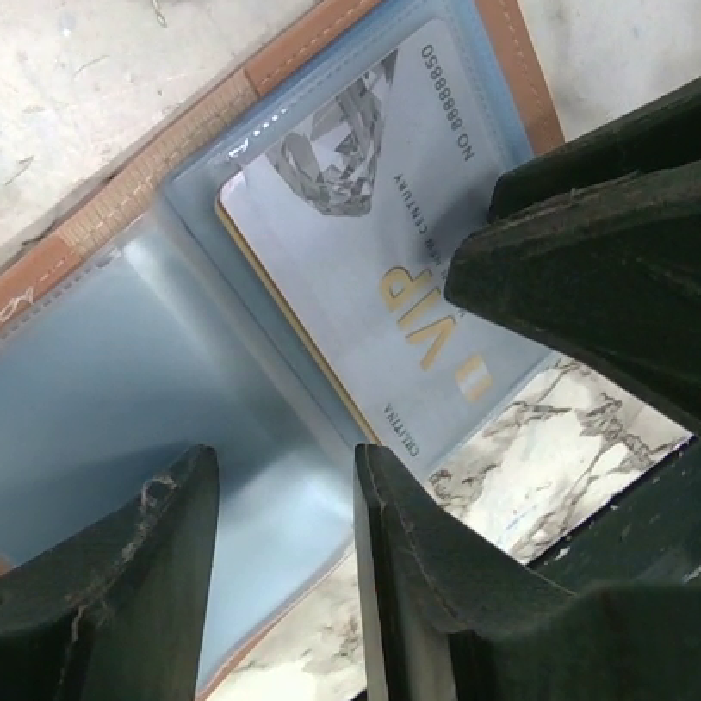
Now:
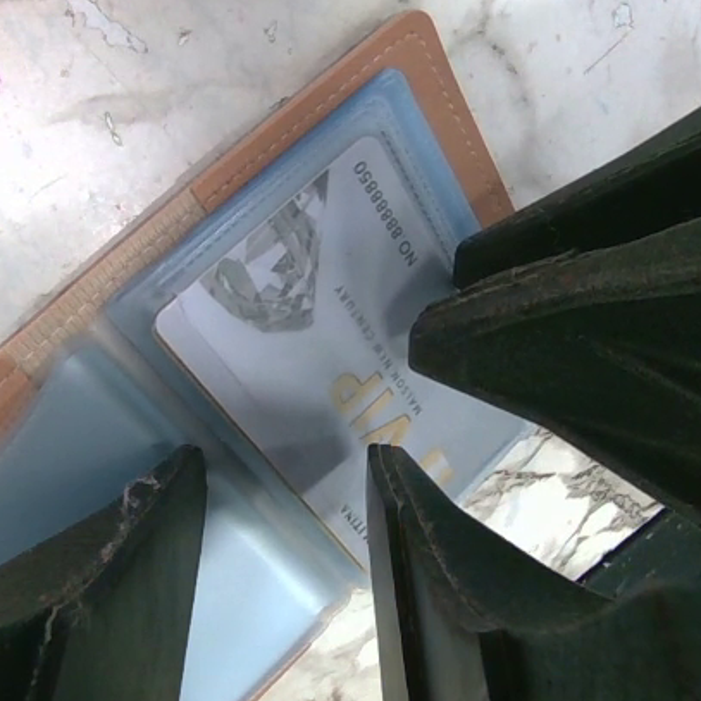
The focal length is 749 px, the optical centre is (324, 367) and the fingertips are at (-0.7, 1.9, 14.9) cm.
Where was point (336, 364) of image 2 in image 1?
[389, 256]
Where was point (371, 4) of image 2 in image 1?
out of view
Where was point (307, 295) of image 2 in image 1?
[367, 180]
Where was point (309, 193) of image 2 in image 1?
[376, 73]
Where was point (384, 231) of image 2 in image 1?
[445, 121]
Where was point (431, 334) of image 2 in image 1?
[476, 260]
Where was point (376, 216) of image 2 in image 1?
[438, 104]
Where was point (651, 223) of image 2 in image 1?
out of view
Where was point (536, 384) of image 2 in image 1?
[580, 314]
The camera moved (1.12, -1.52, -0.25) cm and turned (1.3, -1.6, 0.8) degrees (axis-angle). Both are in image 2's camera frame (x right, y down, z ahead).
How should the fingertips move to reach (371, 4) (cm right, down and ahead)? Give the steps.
Match in image 1: out of view, so can't triangulate
Depth by eye ≈ 14.5 cm
Right of the camera = (x - centre x) × depth / focal length = (371 - 324) × 14.5 / 749 = 0.9 cm
Down from the camera = (y - centre y) × depth / focal length = (4 - 367) × 14.5 / 749 = -7.0 cm
Offset = (right, down, depth) - fingertips = (0.9, -7.0, 14.5) - (-0.7, 1.9, 14.9) = (1.6, -8.9, -0.4) cm
Between the fingers? no
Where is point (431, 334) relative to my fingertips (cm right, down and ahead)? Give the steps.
Match in image 1: (476, 260)
Lens distortion: small
Corrected for the turn = (476, 260) rotated by (-1.3, 1.6, -0.8) degrees = (496, 274)
Parallax in x = 496 - 431 = 65 px
Pixels from centre = 496 - 324 = 172 px
Depth = (focal length × move right - pixels from centre × move ahead) / parallax = (749 × 1.12 - 172 × (-0.25)) / 65 = (838.88 - (-43)) / 65 = 881.88 / 65 = 13.6 cm
Right of the camera = (x - centre x) × depth / focal length = (431 - 324) × 13.6 / 749 = 1.9 cm
Down from the camera = (y - centre y) × depth / focal length = (334 - 367) × 13.6 / 749 = -0.6 cm
Offset = (right, down, depth) - fingertips = (1.9, -0.6, 13.6) - (-0.7, 1.9, 14.9) = (2.6, -2.5, -1.3) cm
Between the fingers? no
